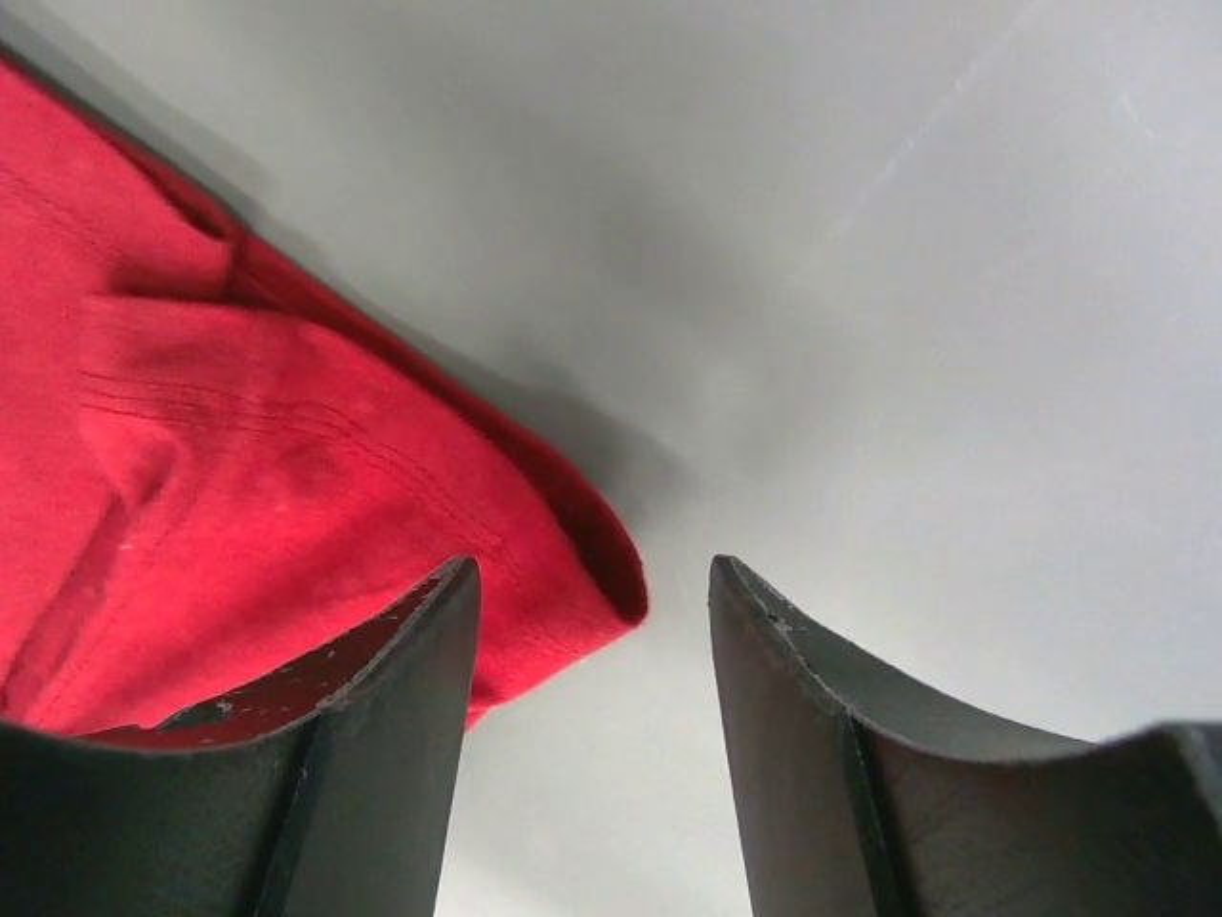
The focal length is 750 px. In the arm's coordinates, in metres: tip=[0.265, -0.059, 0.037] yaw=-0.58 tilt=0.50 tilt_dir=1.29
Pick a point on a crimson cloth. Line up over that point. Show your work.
Crimson cloth: at (235, 467)
Going straight down, the gripper lands at: (606, 524)
Gap right in the image ≈ -0.077 m
Gap up in the image ≈ 0.014 m
Image right, in the arm's axes = (cos(yaw), sin(yaw)) = (cos(-0.58), sin(-0.58)) = (0.836, -0.548)
Image up, in the arm's axes = (-sin(yaw), cos(yaw)) = (0.548, 0.836)
Move = gap right * image right + gap up * image up = -0.077 * (0.836, -0.548) + 0.014 * (0.548, 0.836) = (-0.057, 0.054) m
Target = tip + move = (0.265, -0.059) + (-0.057, 0.054) = (0.208, -0.005) m
Distance to move = sqrt((-0.057)^2 + 0.054^2) = 0.079 m
Lined up already (within 0.02 m)? 0.079 >= 0.02, so no
